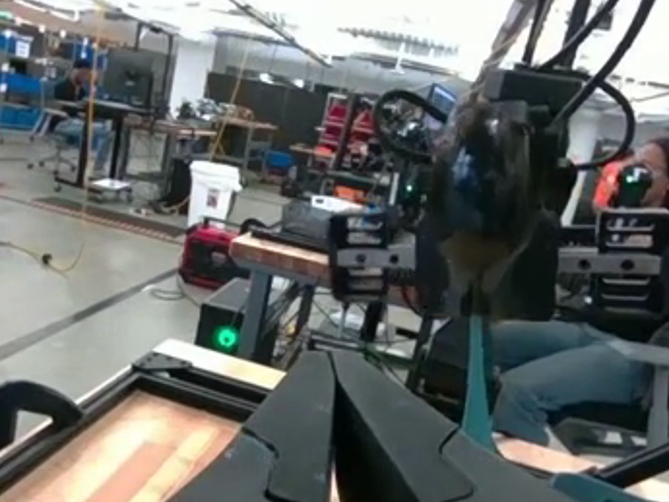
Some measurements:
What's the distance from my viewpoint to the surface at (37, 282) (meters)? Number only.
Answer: 3.520
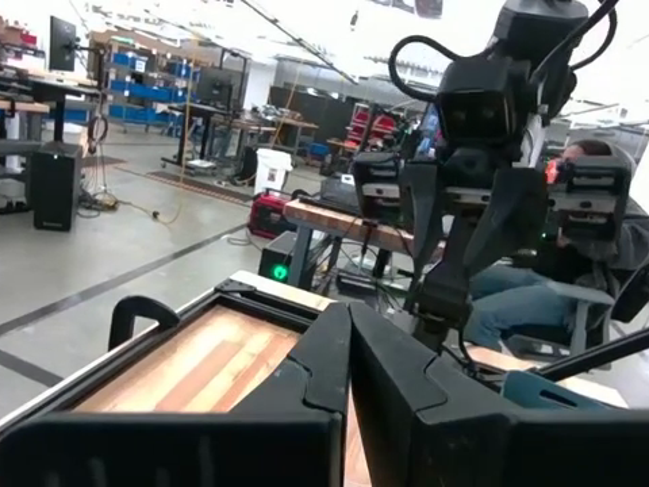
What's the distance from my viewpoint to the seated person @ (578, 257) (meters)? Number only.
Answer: 1.796
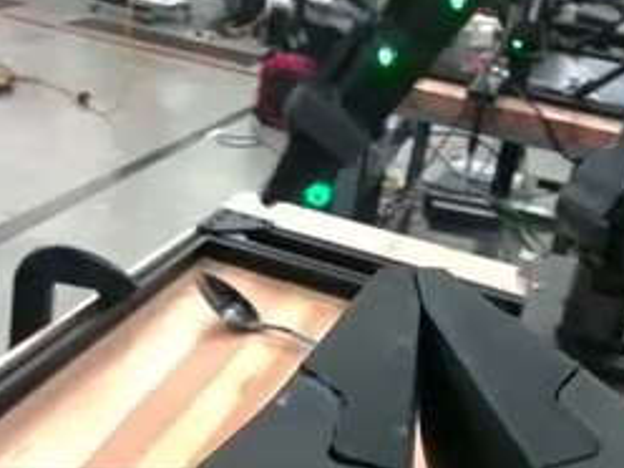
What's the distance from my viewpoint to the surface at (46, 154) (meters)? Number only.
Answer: 3.406
